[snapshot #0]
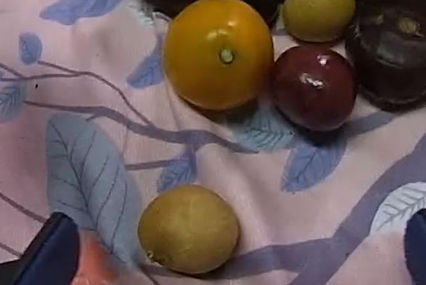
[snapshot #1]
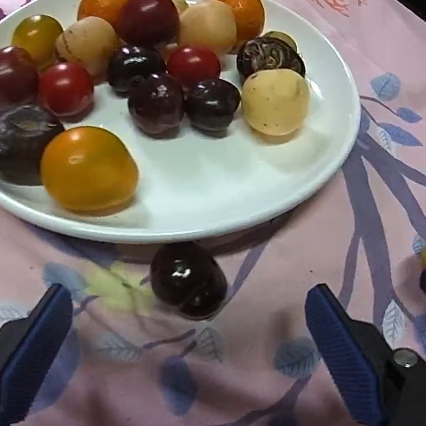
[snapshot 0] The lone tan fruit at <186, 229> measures 0.03 m across.
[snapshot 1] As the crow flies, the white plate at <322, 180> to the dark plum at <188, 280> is 0.07 m.
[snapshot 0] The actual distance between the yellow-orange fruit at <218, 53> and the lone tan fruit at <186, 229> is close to 0.05 m.
